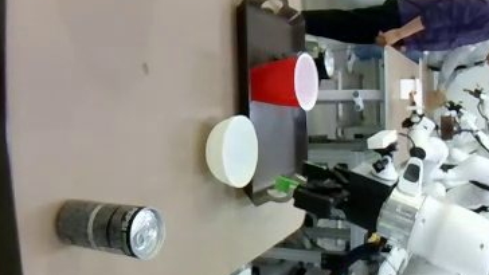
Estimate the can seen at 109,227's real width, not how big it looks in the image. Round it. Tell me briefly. Something like 2 in.
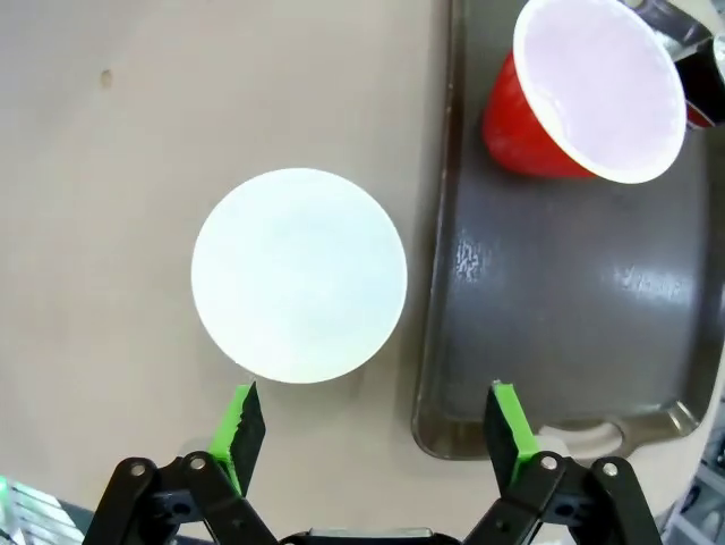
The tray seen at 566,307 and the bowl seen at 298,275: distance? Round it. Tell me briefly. approx 8 in
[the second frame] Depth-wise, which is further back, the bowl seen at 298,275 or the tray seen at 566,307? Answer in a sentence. I'd go with the tray.
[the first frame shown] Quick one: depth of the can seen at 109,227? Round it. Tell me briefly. Roughly 20 in from the viewpoint.
